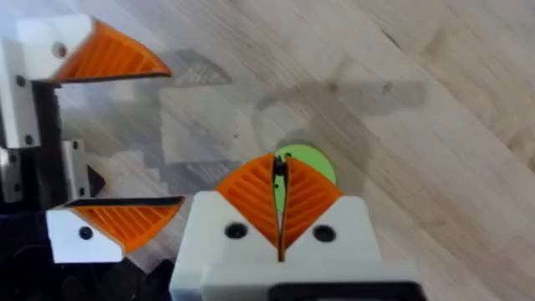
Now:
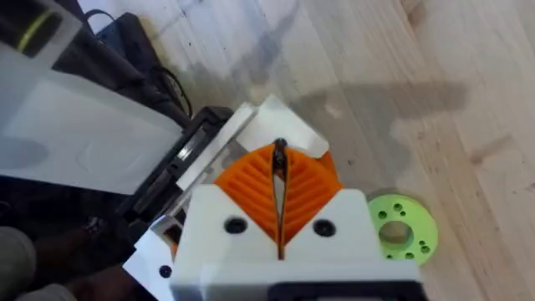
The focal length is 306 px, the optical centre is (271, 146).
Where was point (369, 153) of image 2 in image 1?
[246, 121]
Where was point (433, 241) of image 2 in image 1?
[329, 171]
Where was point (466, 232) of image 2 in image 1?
[356, 152]
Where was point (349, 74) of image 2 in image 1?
[198, 61]
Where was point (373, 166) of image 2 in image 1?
[255, 131]
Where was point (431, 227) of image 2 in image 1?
[322, 160]
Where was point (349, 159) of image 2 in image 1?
[234, 133]
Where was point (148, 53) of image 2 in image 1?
hidden
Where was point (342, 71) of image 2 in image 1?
[191, 60]
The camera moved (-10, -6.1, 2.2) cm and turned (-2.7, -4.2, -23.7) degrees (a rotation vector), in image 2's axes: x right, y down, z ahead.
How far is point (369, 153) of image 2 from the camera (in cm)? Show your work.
Match in image 1: (246, 121)
Lens distortion: small
With the camera's turn undone = (246, 121) rotated by (2.7, 4.2, 23.7) degrees = (283, 103)
Shift in x = 283 − 369 = -86 px
Pixels from centre = 283 − 271 = 12 px
Depth = (focal length × move right − pixels from centre × move ahead) ÷ shift = (306 × (-10) − 12 × 2.2) ÷ (-86) = (-3060 − 26.4) ÷ (-86) = -3086.4 ÷ (-86) = 35.9 cm
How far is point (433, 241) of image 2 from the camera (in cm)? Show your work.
Match in image 1: (329, 171)
Lens distortion: small
With the camera's turn undone = (329, 171) rotated by (2.7, 4.2, 23.7) degrees = (339, 183)
Shift in x = 339 − 433 = -94 px
Pixels from centre = 339 − 271 = 68 px
Depth = (focal length × move right − pixels from centre × move ahead) ÷ shift = (306 × (-10) − 68 × 2.2) ÷ (-94) = (-3060 − 149.6) ÷ (-94) = -3209.6 ÷ (-94) = 34.1 cm
